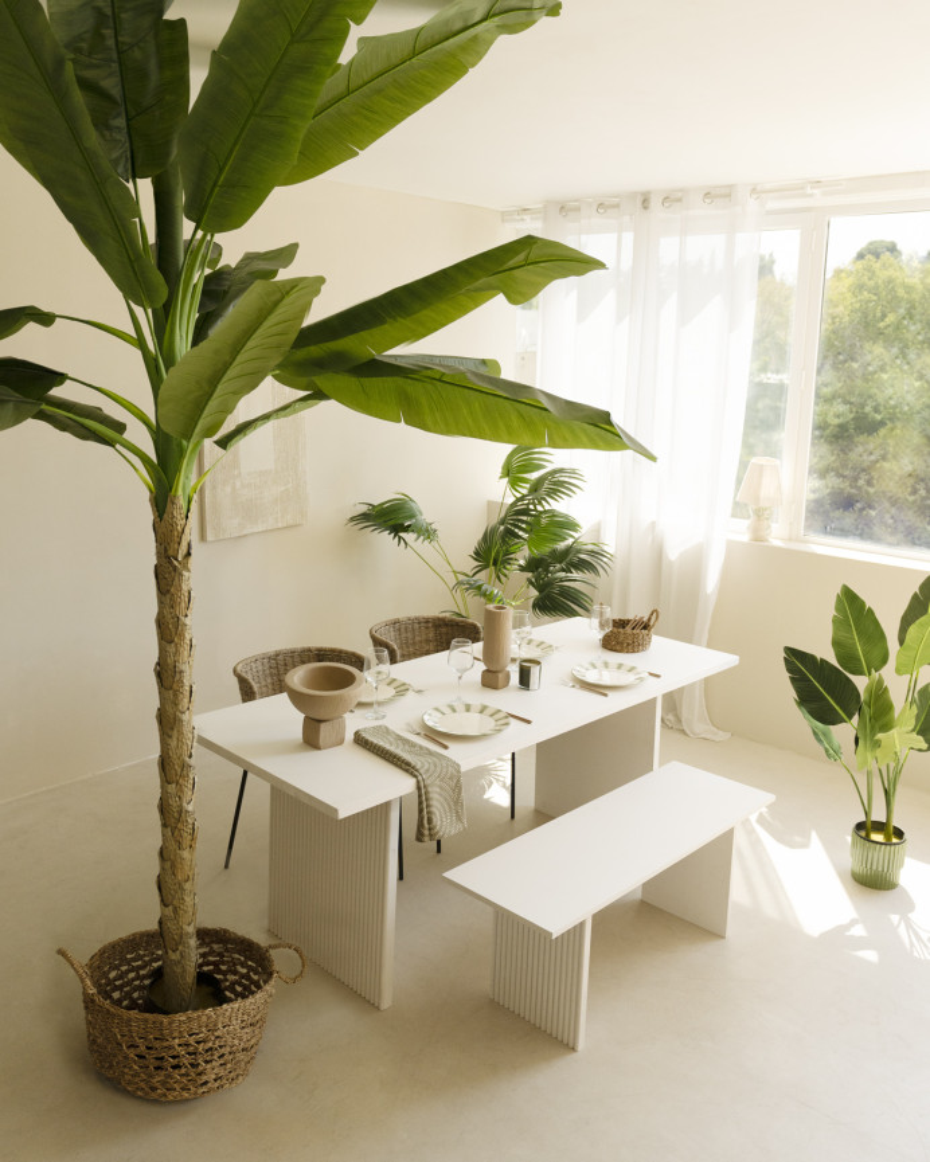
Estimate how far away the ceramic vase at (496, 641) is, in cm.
348.0
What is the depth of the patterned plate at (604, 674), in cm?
360.7
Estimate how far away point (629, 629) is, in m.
3.86
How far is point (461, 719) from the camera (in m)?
3.16
